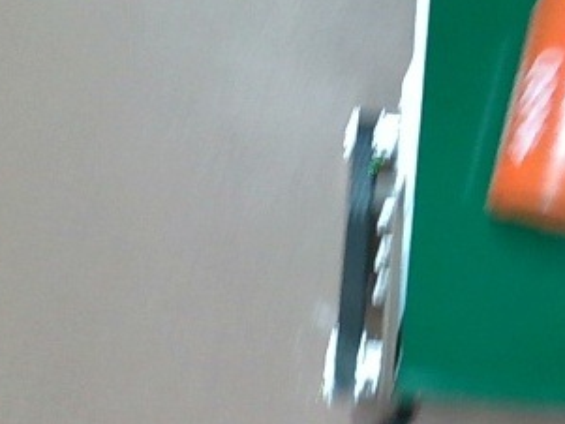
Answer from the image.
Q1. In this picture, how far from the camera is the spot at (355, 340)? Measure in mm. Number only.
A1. 291

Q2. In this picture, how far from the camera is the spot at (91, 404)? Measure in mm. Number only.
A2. 367

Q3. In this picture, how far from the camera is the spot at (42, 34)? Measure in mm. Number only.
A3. 390

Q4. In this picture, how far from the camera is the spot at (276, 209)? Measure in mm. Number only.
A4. 365

